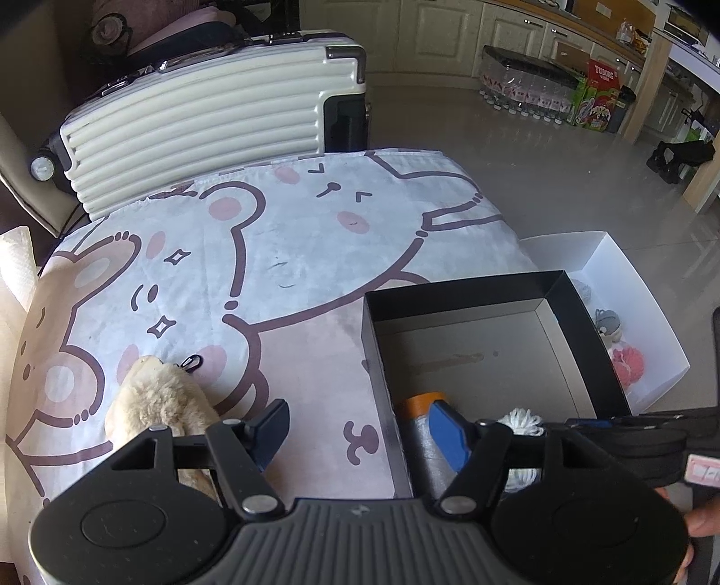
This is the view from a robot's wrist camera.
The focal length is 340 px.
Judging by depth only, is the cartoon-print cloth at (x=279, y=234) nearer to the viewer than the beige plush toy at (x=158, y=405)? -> no
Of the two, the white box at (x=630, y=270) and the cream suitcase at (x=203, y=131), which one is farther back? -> the white box
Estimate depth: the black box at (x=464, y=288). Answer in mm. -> 277 mm
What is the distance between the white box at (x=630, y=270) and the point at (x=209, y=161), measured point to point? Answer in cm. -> 75.2 cm
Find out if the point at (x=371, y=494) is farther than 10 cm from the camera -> yes
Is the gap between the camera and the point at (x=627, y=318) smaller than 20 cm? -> no
